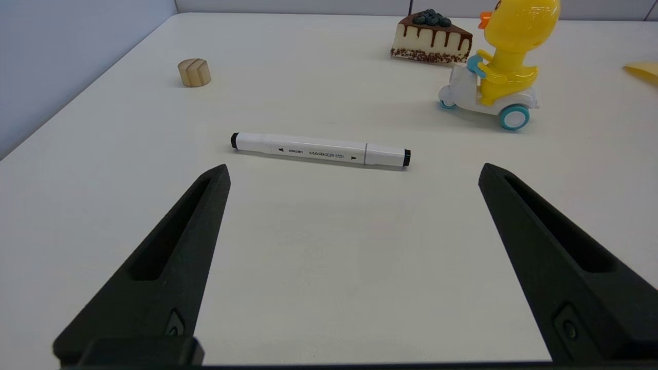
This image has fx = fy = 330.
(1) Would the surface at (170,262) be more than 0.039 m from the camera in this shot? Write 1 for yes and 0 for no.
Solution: 1
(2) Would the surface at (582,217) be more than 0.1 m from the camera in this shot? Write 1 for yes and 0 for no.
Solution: 1
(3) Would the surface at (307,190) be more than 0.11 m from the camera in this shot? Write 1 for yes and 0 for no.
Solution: 1
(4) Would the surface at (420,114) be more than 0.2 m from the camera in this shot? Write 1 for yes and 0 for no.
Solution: 1
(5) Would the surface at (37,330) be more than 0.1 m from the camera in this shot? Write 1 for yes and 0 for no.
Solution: 1
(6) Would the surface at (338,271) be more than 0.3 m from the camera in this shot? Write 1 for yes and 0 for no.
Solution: 0
